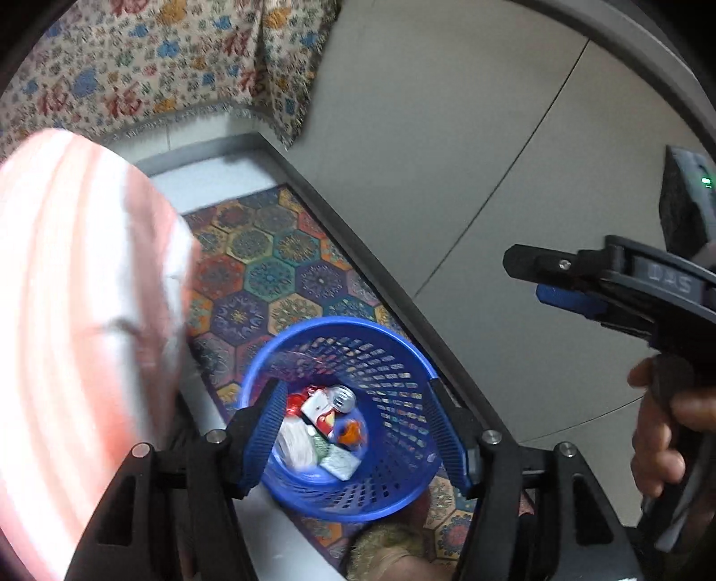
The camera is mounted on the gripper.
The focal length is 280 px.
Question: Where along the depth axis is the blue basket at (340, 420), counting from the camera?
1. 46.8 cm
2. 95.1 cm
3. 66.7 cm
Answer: 1

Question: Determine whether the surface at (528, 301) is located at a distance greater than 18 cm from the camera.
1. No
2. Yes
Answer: 2

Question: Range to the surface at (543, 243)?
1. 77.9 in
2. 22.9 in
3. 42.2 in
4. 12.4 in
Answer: 4

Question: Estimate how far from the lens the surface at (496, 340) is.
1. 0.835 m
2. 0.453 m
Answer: 2

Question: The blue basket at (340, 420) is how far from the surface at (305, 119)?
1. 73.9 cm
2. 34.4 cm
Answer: 1

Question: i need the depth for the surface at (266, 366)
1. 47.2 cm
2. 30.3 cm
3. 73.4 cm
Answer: 2

